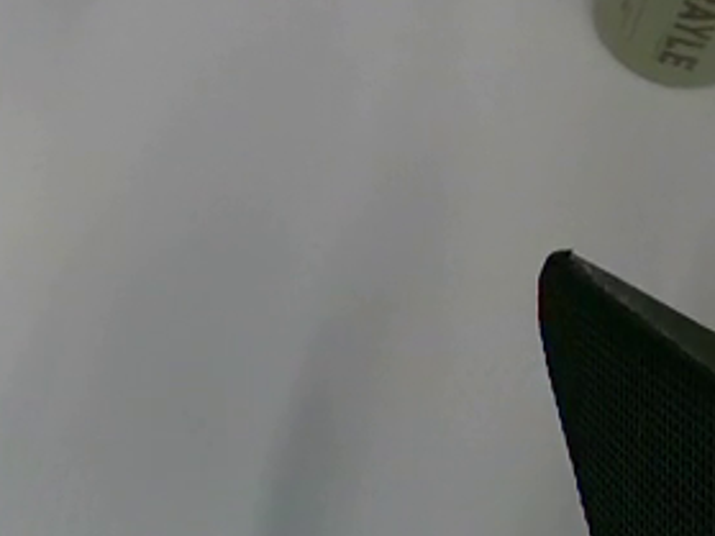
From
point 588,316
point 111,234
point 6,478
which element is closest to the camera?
point 588,316

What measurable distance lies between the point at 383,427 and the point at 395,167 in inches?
3.80

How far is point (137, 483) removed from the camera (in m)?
0.351

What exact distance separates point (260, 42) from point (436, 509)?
19.1 centimetres

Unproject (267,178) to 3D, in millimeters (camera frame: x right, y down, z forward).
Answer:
(-35, -35, 383)

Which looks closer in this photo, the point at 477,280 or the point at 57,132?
the point at 477,280

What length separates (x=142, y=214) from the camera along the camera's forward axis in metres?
0.381

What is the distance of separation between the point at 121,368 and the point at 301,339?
6.6 centimetres

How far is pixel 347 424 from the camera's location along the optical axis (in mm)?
354

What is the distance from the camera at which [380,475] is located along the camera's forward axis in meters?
0.348

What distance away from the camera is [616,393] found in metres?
0.125

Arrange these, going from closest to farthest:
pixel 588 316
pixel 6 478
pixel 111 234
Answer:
pixel 588 316
pixel 6 478
pixel 111 234

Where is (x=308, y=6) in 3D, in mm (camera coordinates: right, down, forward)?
(-20, -108, 406)

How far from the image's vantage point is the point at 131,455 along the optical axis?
35.4 cm

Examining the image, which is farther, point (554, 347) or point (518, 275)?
point (518, 275)

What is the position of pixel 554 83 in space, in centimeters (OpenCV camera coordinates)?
(7.6, -7.2, 39.0)

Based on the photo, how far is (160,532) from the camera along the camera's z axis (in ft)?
1.135

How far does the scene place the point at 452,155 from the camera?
0.383m

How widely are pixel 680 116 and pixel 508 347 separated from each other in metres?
0.111

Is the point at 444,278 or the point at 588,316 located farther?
the point at 444,278

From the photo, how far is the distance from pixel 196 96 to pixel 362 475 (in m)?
0.160

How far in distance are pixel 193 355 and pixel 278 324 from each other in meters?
0.032

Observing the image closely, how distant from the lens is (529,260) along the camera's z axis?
36.9 centimetres
